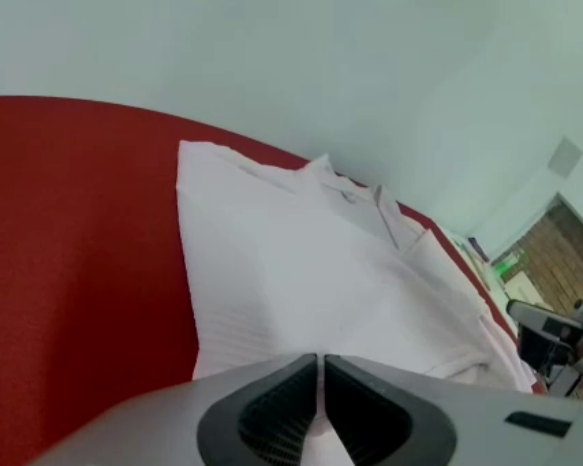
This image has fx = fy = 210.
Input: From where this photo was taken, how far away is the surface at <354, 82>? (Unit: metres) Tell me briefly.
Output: The surface at <354, 82> sits 0.286 m from the camera.
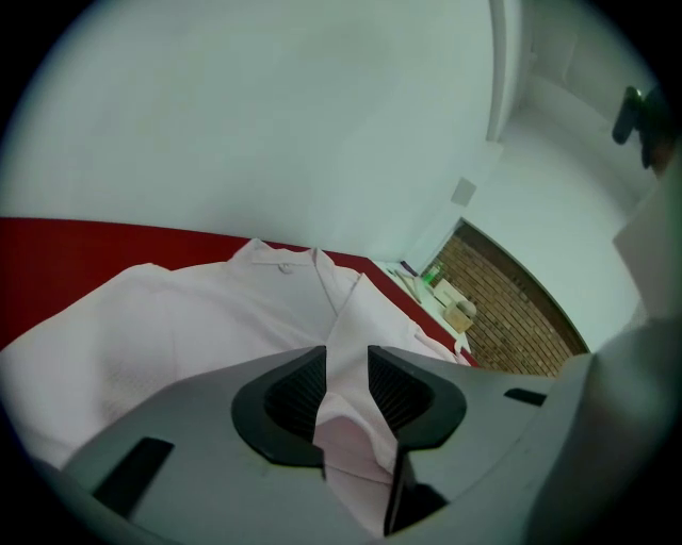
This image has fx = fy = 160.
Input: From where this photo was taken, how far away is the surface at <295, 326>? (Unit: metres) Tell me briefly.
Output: The surface at <295, 326> sits 0.188 m from the camera.
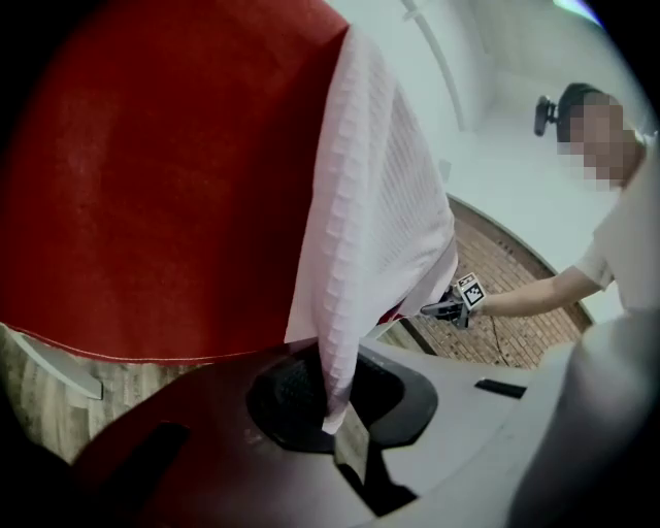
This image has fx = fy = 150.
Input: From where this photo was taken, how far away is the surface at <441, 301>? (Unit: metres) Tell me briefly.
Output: The surface at <441, 301> sits 0.443 m from the camera.
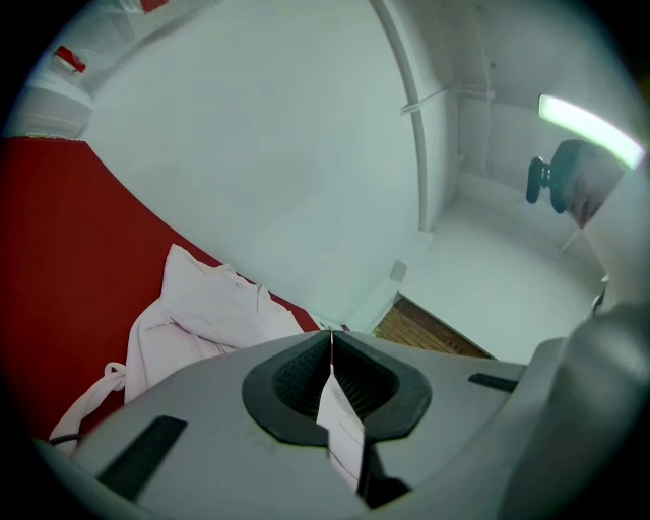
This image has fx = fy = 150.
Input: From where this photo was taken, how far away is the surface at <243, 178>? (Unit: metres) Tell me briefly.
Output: The surface at <243, 178> sits 0.419 m from the camera.
